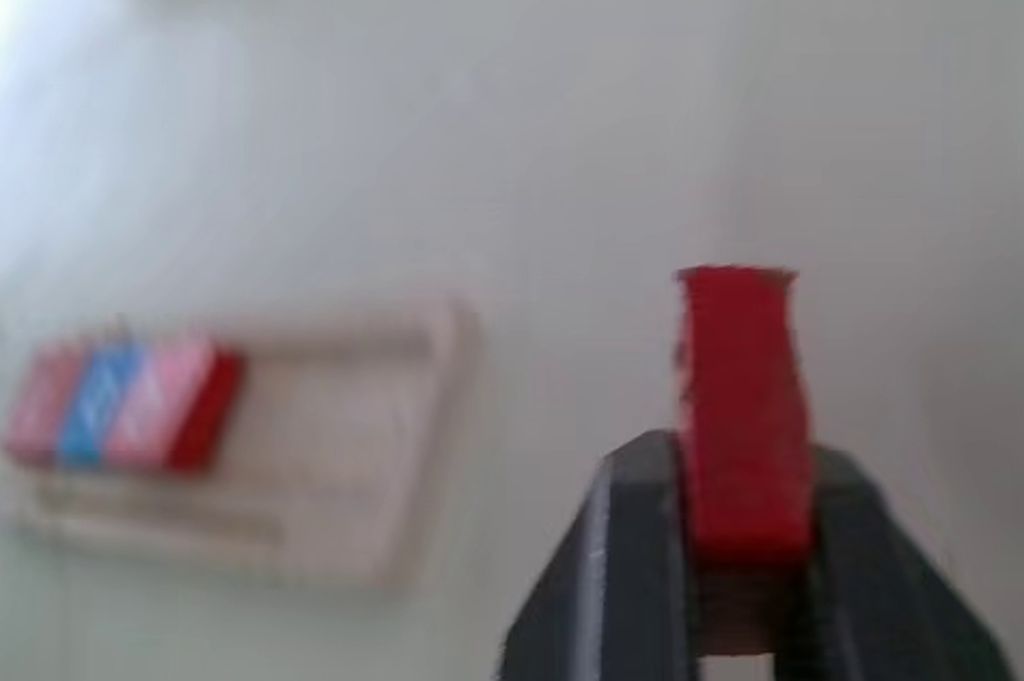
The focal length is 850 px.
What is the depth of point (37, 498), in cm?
21.5
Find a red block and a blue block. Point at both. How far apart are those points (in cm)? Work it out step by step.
Red block: at (167, 427), depth: about 18.9 cm
Blue block: at (111, 371), depth: about 21.1 cm
Difference across the image: about 3.0 cm
Depth difference = 21.1 - 18.9 = 2.2 cm
Straight-line distance = sqrt(difference across the image^2 + depth difference^2) = sqrt(3.0^2 + 2.2^2) = 3.7 cm
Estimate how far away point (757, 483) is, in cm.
7.5
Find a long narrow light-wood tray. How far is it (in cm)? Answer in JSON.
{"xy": [307, 492], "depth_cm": 16.4}
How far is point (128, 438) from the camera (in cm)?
19.5
